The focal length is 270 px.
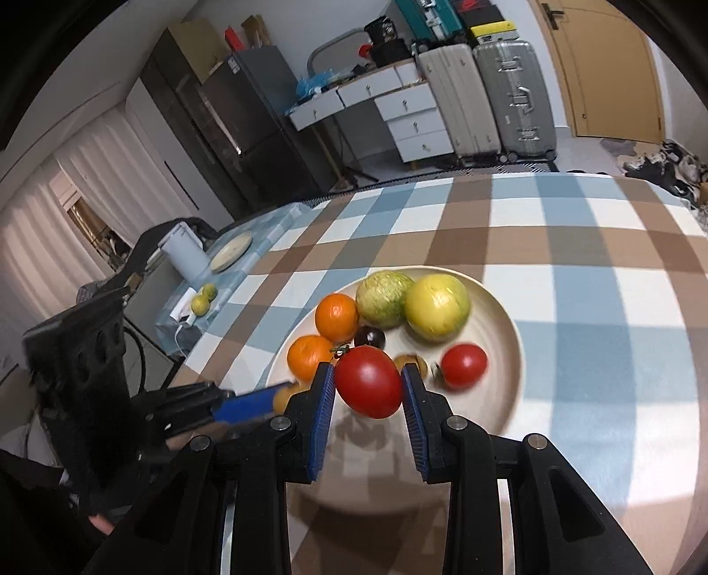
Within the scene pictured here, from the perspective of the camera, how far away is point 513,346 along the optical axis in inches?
6.21

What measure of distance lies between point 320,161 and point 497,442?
2.552 meters

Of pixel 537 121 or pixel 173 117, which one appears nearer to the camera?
pixel 537 121

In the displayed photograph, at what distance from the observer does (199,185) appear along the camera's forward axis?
2531mm

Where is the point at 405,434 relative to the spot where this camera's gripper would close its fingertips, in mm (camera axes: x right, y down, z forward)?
(26, 52, 42)

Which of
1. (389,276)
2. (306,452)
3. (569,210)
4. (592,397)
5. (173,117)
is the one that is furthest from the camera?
(173,117)

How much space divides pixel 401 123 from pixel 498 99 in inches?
28.60

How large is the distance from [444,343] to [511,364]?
60 millimetres

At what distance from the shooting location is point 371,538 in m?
0.128

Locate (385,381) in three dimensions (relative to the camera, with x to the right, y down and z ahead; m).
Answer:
(0.008, 0.033, 0.116)

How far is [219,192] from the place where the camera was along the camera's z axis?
261.9 centimetres

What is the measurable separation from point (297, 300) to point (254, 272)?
0.603 feet

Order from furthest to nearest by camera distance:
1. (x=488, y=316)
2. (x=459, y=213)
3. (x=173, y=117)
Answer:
(x=173, y=117)
(x=459, y=213)
(x=488, y=316)

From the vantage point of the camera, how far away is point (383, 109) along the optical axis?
1570mm

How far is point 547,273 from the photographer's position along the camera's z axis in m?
0.208

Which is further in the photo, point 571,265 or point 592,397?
point 571,265

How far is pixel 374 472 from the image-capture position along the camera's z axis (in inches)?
6.27

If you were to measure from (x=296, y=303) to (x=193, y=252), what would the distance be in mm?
966

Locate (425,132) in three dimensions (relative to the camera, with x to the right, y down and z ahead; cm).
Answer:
(41.3, -122.6, 161.5)

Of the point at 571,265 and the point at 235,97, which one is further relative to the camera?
the point at 235,97

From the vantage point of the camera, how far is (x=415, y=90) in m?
1.377

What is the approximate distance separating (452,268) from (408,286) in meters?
0.074

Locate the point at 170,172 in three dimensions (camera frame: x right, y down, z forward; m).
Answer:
(-2.421, -1.641, 2.392)

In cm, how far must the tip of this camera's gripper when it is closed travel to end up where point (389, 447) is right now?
7.4

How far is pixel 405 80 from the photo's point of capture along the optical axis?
1361 mm

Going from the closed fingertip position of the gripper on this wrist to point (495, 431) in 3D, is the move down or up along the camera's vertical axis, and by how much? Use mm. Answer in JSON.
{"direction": "down", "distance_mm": 37}

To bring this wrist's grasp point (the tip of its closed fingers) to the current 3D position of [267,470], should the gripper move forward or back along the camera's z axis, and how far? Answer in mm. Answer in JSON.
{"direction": "back", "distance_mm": 73}
